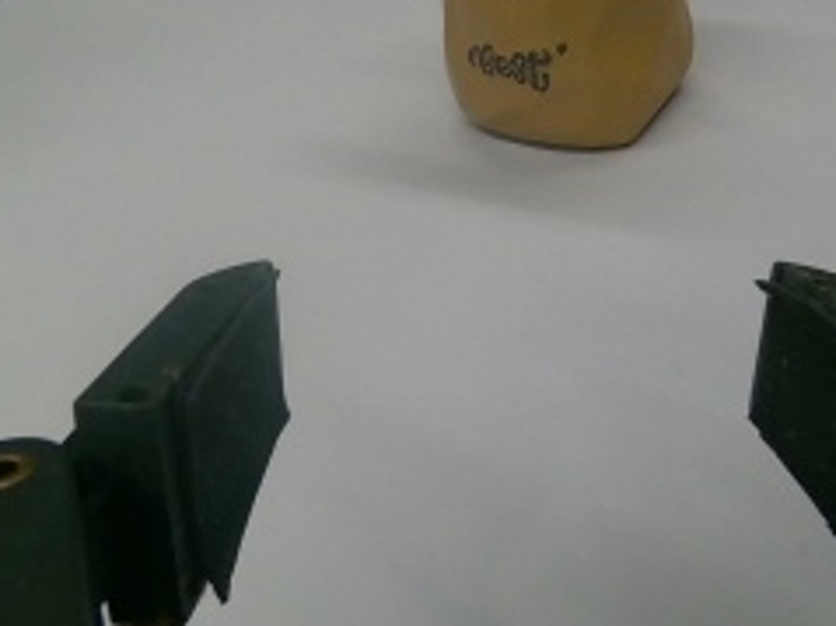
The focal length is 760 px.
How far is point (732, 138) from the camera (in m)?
0.243
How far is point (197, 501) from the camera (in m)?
0.073
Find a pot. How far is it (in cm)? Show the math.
Position in the image: (564, 12)
Edge pixels: (445, 6), (687, 6)
Size in the image = 687 - 445 = 242 px
True size ~ 7.6 cm
Depth = focal length * true size / size in the image = 760 * 7.6 / 242 = 23.9 cm
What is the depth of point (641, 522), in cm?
15.4
